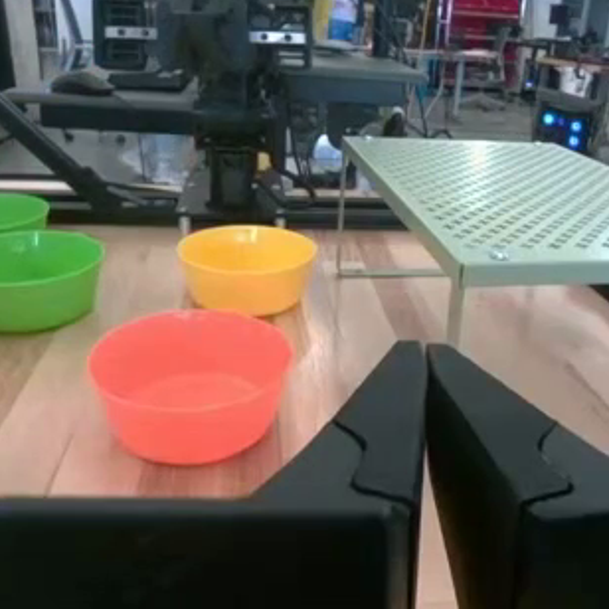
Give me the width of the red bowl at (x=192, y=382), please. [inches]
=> 4.3
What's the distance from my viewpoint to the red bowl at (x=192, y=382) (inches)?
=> 17.0
